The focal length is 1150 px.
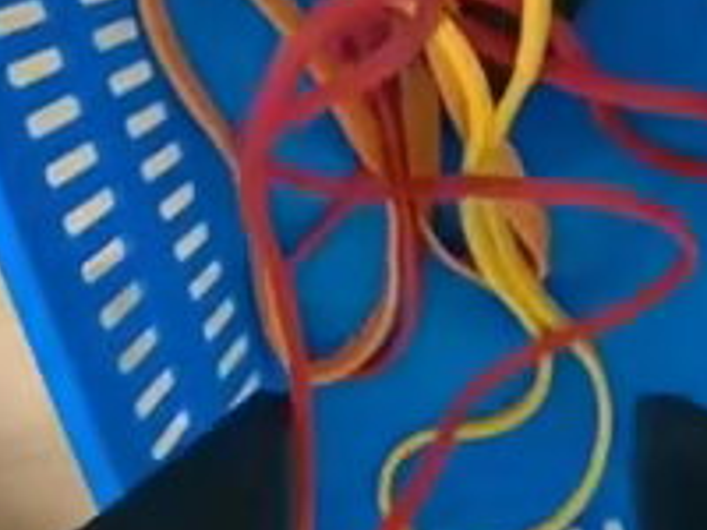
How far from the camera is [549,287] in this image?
194mm

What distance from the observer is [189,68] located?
184mm

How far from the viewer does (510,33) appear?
0.516 ft

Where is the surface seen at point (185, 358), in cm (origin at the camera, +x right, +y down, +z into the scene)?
(-2.6, 1.4, 17.8)

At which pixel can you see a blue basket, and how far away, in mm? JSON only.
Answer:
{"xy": [638, 319], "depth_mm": 194}

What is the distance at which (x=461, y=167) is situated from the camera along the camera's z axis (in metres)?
0.183

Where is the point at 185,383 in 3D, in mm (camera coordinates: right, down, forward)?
(-26, 18, 177)

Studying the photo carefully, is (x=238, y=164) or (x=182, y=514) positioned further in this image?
(x=238, y=164)

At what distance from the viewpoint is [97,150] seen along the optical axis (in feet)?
0.542

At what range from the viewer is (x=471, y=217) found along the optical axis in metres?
0.181

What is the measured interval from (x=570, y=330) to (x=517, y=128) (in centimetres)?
3.5

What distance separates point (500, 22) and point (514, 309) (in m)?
0.057

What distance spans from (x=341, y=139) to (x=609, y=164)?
0.044m

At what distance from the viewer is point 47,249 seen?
0.489 ft

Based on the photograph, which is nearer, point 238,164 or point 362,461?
point 238,164

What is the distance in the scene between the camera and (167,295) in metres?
0.177

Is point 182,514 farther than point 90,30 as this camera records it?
No
